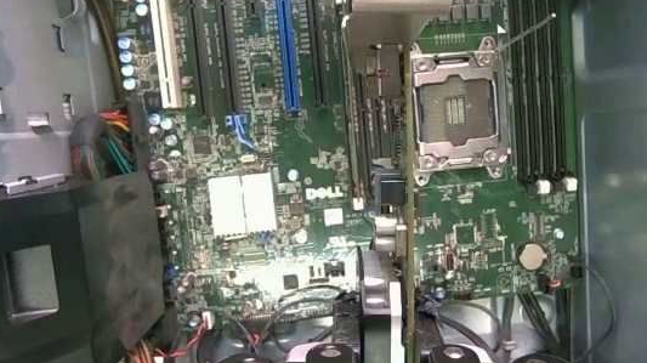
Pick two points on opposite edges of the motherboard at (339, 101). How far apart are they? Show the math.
Physical size ≈ 30.2 cm
Edge pixels: (148, 122), (569, 77)
Apparent size = √((569 - 148)² + (122 - 77)²) = 423 px
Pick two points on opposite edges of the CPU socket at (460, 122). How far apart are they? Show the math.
Physical size ≈ 8.3 cm
Edge pixels: (456, 53), (463, 168)
Apparent size = √((463 - 456)² + (168 - 53)²) = 115 px
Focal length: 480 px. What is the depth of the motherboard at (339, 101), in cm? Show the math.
Depth = focal length · physical size / apparent size = 480 · 30.2 / 423 = 34.3 cm
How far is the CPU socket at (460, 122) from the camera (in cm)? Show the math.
Depth = focal length · physical size / apparent size = 480 · 8.3 / 115 = 34.6 cm
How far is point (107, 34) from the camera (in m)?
0.317
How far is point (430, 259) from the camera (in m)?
0.358
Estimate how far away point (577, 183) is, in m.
0.359
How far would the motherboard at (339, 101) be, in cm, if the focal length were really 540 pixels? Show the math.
Depth = focal length · physical size / apparent size = 540 · 30.2 / 423 = 38.6 cm
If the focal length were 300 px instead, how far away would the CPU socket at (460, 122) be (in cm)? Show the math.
Depth = focal length · physical size / apparent size = 300 · 8.3 / 115 = 21.7 cm
